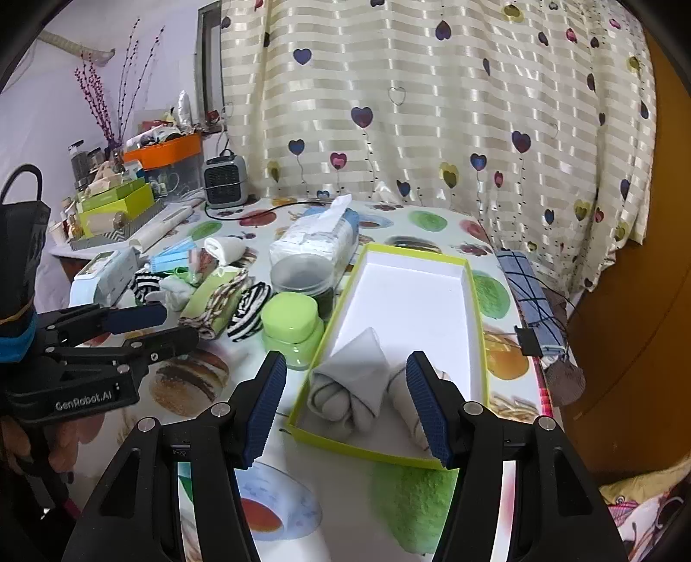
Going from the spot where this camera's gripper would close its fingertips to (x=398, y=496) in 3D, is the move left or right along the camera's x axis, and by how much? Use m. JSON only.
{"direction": "right", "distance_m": 0.040}

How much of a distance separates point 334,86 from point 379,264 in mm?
533

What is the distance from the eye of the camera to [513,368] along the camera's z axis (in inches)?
9.36

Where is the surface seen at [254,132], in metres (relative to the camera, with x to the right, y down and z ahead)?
(-0.252, -0.445, 0.626)

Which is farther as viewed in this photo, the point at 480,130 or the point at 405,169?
the point at 405,169

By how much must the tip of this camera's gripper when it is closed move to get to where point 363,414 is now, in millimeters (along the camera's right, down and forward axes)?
(13, 54, 50)

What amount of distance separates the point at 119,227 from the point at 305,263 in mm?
605

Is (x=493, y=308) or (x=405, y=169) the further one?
(x=405, y=169)

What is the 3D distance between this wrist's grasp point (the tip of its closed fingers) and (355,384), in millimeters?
63

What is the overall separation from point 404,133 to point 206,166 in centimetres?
50.7

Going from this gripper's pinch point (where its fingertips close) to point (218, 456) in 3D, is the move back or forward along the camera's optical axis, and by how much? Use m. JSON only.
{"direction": "back", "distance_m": 0.075}

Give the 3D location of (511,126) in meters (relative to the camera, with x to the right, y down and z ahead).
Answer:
(0.458, -0.446, 0.512)

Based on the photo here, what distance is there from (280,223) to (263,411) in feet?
1.59

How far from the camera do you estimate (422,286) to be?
1.147 feet

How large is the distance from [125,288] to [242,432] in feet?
1.49

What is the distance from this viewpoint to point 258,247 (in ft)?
1.44

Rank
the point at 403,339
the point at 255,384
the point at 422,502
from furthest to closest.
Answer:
the point at 403,339, the point at 422,502, the point at 255,384

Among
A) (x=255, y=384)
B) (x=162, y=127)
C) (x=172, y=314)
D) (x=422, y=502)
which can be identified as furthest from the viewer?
(x=162, y=127)

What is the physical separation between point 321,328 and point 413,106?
613mm

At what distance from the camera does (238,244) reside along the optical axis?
38.8 centimetres

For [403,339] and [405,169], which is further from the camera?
[405,169]

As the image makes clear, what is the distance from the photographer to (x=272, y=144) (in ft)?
2.16

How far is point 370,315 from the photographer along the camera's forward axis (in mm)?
307

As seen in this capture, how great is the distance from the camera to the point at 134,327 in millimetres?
162

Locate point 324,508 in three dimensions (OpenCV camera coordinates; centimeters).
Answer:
(-1.4, 15.9, 14.5)

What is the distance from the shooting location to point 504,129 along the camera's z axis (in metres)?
0.53

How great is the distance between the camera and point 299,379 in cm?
24.1
